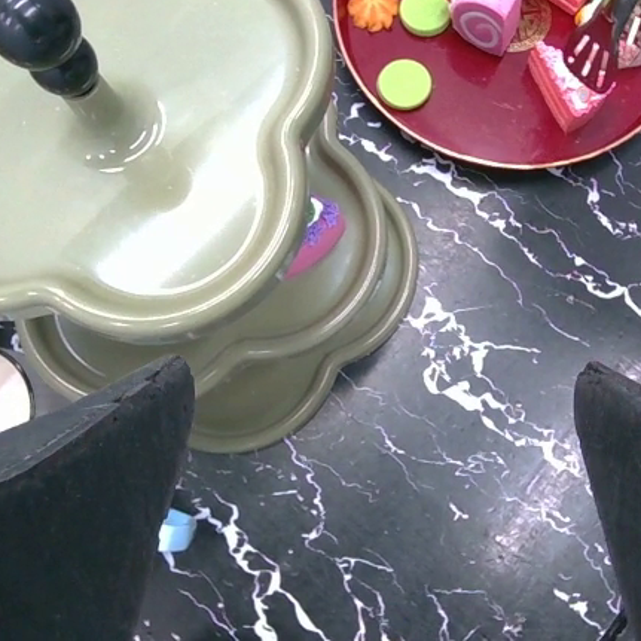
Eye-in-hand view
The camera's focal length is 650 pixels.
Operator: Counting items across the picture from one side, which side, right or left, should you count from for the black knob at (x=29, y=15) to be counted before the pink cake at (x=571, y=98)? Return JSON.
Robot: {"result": "left"}
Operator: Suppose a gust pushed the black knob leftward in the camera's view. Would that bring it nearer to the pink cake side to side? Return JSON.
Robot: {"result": "no"}
